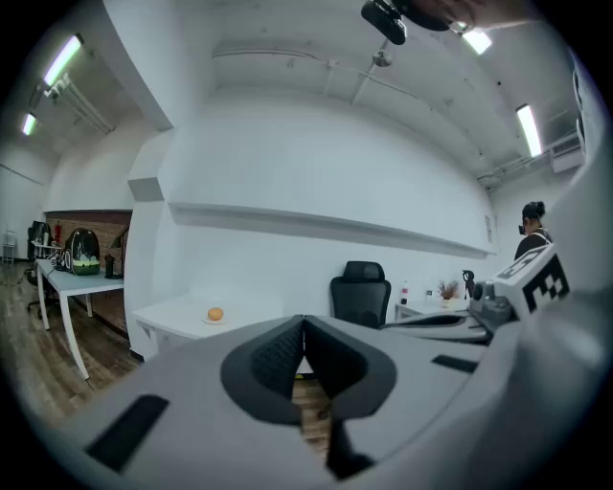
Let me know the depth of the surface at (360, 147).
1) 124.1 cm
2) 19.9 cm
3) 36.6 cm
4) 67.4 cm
1
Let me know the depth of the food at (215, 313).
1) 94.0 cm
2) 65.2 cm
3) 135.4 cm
2
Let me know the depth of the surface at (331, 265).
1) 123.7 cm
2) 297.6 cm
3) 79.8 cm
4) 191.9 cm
1
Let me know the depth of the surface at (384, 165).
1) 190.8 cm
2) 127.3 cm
2
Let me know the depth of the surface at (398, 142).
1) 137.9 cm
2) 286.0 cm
1
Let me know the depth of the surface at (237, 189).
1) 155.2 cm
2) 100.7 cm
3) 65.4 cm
2
